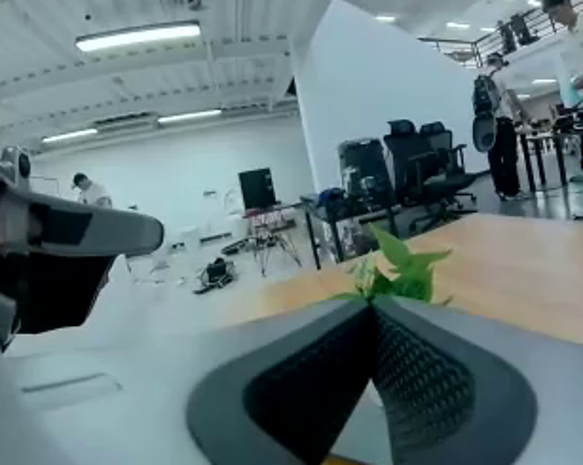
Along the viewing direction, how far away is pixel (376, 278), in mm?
~369 millimetres.
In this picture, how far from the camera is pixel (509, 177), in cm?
~252.1 centimetres.
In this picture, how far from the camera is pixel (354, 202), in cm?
~193.0 centimetres.
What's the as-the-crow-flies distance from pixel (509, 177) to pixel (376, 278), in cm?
~319.0 centimetres.
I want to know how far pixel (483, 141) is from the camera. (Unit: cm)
~247.4 centimetres.
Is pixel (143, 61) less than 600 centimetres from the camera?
Yes.
